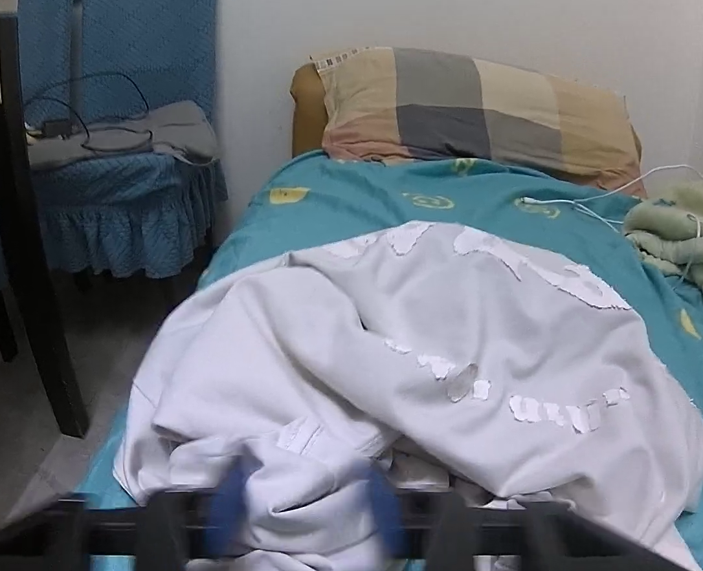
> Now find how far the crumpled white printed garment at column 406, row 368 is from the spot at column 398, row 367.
approx 0.3cm
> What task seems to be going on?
The gripper seems to be handling a crumpled white garment on the bed, perhaps to fold or straighten it.
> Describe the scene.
A crumpled white garment with peeling white print lies on a bed with a teal sheet, and a pillow rests against the wall. To the left is a chair with a blue fabric cover, holding a grey cloth and dark cables. A white cable and a light green cloth are on the right side of the bed, and a blurry gripper is at the bottom edge.
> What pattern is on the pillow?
Large checks or color blocks
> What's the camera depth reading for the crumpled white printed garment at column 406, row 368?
18.7cm, roughly.
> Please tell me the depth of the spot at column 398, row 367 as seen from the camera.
Its depth is about 18.8cm.
